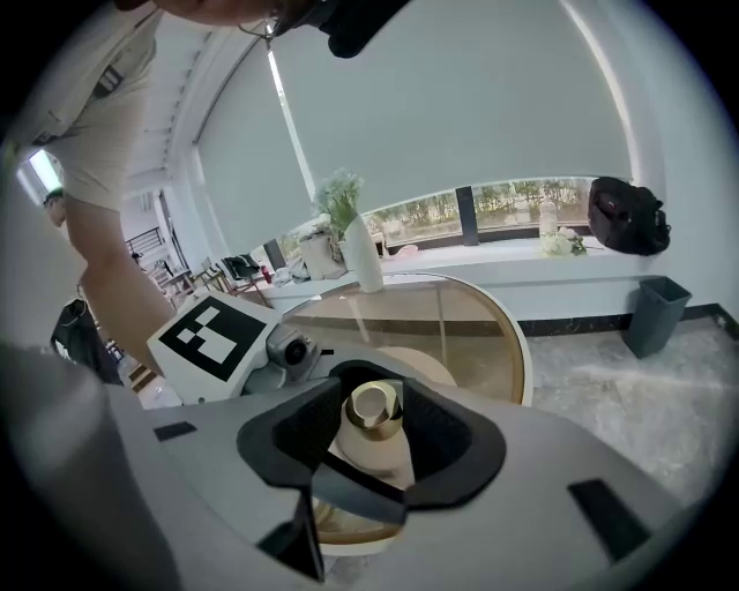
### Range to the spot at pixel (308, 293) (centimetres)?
Along the camera's viewing axis, the spot at pixel (308, 293) is 115.2 centimetres out.

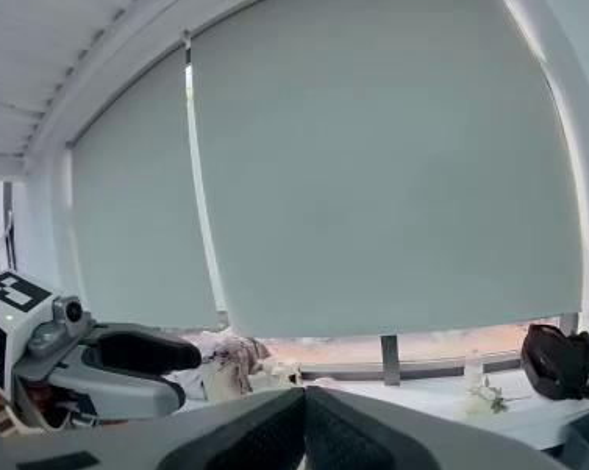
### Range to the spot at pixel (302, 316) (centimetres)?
Along the camera's viewing axis, the spot at pixel (302, 316) is 104.6 centimetres out.

